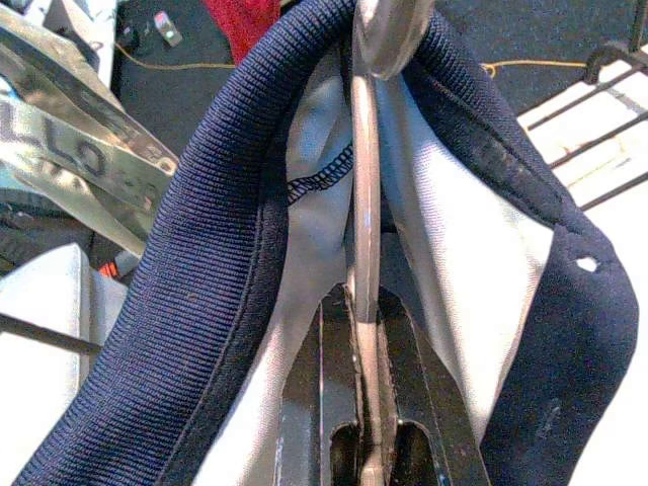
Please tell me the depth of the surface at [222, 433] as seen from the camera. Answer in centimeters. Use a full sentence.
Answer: The surface at [222, 433] appears at a camera distance of 10.0 cm.
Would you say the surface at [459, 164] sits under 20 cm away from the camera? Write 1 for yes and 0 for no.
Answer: 1
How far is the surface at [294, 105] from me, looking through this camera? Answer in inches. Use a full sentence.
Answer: Relative to the camera, the surface at [294, 105] sits at a depth of 3.5 in.
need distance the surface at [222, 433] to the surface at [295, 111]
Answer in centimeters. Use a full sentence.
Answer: The actual distance between the surface at [222, 433] and the surface at [295, 111] is close to 7.8 cm.
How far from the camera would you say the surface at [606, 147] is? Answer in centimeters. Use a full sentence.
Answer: The estimated depth of the surface at [606, 147] from the camera is 84.0 cm.
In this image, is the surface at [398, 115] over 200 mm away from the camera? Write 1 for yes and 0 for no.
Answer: 0
